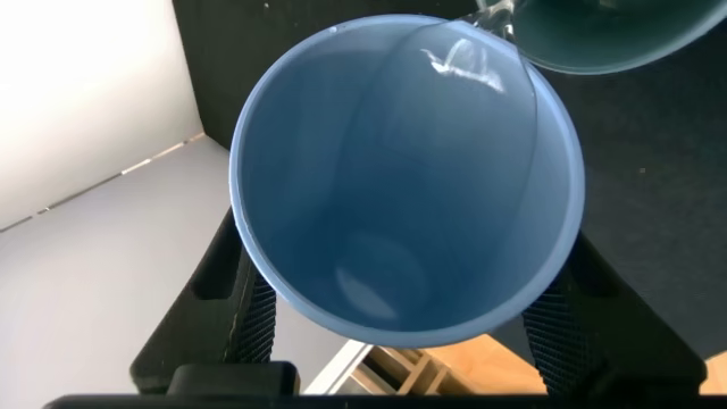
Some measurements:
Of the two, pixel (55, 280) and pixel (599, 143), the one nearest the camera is pixel (599, 143).
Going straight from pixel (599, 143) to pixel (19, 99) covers 54 cm.
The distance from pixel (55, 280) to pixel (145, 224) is 11 cm.
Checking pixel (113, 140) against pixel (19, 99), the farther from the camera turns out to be pixel (113, 140).
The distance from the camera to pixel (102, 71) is 43 cm.
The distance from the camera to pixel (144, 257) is 44 cm.
